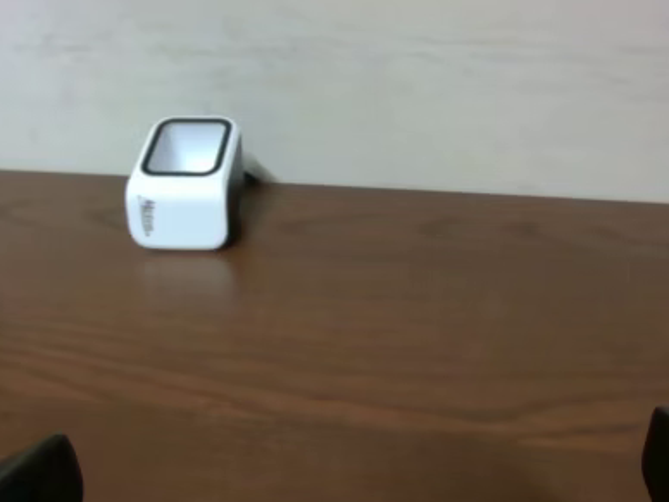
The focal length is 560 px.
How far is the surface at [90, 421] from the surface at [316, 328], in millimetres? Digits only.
159
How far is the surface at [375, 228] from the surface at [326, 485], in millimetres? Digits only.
301
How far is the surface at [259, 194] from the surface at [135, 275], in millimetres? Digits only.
191
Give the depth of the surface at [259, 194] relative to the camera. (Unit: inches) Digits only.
24.5
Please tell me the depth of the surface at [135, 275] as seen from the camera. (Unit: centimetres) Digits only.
47.3
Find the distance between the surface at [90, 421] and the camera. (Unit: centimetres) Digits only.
33.0
